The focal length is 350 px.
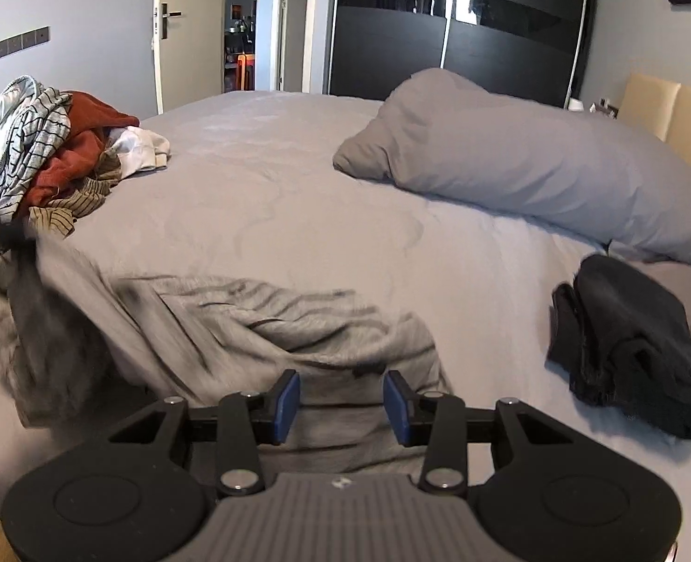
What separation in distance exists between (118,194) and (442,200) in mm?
654

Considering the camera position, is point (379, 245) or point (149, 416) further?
point (379, 245)

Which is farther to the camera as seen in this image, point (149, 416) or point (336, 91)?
point (336, 91)

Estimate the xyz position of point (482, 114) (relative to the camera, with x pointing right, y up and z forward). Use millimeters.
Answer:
(306, 378, 678)

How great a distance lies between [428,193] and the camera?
669 mm

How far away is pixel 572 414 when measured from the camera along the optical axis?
11.64 inches

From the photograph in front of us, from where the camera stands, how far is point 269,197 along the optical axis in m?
0.60

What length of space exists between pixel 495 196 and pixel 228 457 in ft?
2.20

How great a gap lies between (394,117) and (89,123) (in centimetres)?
71.9

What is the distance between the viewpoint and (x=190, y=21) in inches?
68.69

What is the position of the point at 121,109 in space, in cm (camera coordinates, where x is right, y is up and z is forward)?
(-135.8, 106.1, 161.3)

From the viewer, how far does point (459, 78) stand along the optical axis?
1129 millimetres

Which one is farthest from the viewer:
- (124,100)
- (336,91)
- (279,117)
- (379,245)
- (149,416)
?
(336,91)

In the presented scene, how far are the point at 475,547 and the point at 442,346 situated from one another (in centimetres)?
34.1

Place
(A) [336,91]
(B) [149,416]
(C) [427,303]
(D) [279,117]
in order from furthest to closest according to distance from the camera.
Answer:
(A) [336,91] → (D) [279,117] → (C) [427,303] → (B) [149,416]

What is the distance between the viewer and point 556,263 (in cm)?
52.4

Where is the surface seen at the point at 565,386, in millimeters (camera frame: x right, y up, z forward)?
(250, -117, 325)

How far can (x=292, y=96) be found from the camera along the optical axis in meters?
1.43

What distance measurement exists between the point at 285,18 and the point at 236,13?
2.171 feet

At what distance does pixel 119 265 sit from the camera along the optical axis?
16.30 inches

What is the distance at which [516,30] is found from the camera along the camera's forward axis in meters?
1.68

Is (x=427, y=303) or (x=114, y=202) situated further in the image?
(x=114, y=202)

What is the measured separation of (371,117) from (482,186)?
69.2 centimetres
